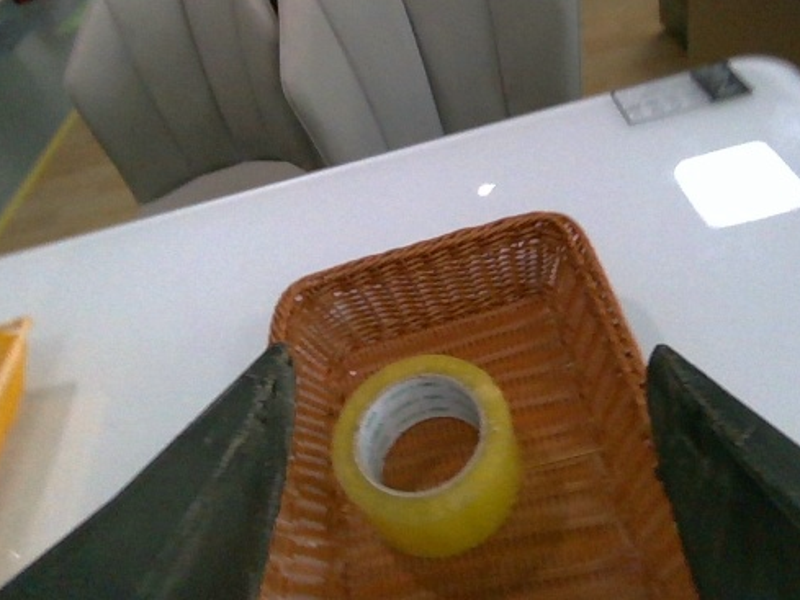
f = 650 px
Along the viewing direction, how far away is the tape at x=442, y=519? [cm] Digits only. 35.7
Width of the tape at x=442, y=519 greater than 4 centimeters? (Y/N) Y
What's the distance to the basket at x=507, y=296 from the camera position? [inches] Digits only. 20.3
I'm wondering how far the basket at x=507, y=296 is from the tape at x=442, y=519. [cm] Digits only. 19.9
